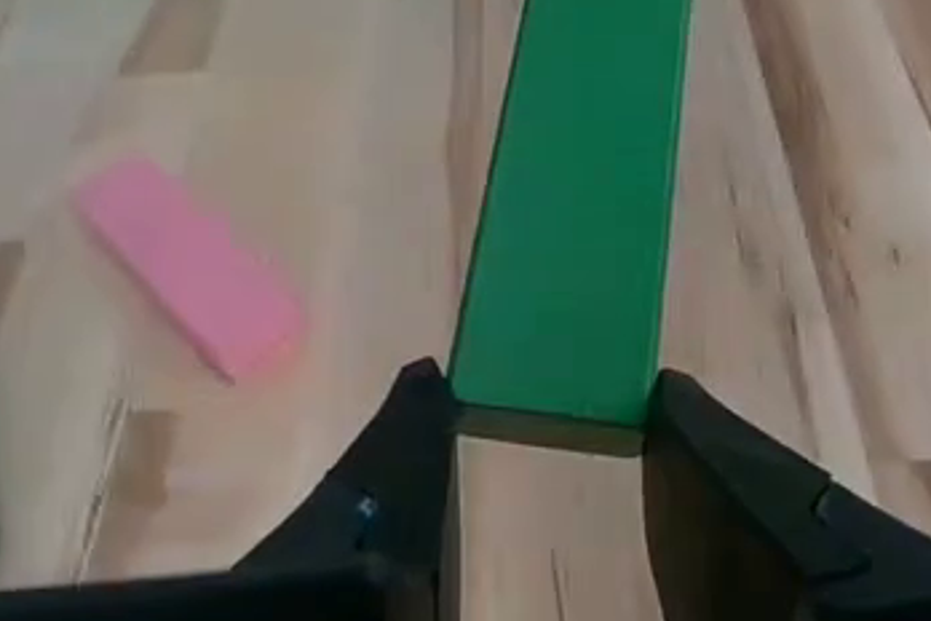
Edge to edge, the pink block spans 2.6 cm.
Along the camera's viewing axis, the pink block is 22.0 cm out.
